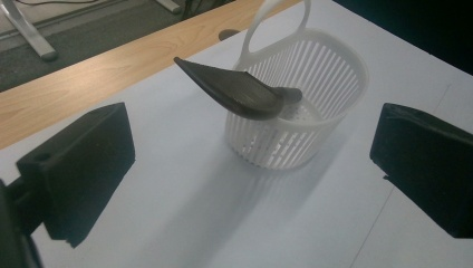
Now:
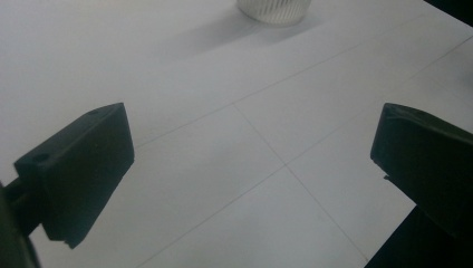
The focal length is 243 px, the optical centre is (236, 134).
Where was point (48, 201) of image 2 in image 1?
on the gripper
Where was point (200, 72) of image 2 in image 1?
out of view
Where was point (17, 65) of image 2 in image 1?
out of view
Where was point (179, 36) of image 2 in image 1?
[147, 249]
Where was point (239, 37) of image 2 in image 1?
[243, 215]
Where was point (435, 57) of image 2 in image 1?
out of view
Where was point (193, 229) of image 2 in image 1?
out of view
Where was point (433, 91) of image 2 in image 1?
out of view
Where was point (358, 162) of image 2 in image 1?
out of view
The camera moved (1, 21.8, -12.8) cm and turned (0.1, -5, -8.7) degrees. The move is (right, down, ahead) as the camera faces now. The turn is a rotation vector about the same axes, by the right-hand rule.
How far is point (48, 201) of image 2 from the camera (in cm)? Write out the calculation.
Same point in image 1: it moves with the camera, so can't triangulate
Depth by eye: about 5.3 cm
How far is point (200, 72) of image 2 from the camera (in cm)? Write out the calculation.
Same point in image 1: out of view, so can't triangulate
Depth by eye: about 30.1 cm
